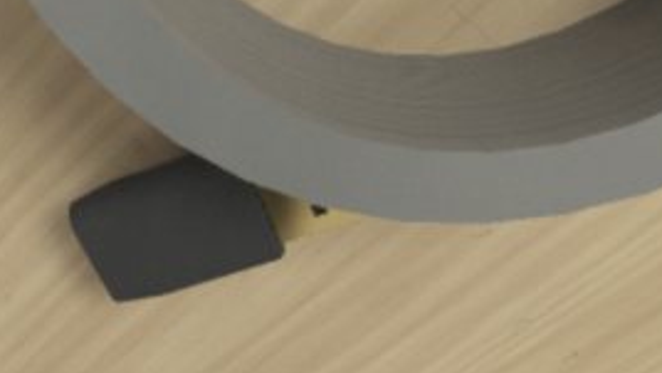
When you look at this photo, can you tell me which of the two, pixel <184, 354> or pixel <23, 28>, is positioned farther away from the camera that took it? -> pixel <184, 354>
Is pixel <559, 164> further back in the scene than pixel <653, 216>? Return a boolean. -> False
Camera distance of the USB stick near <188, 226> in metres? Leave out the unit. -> 0.108
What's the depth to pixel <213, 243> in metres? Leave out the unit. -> 0.110
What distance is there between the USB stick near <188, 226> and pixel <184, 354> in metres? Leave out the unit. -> 0.028
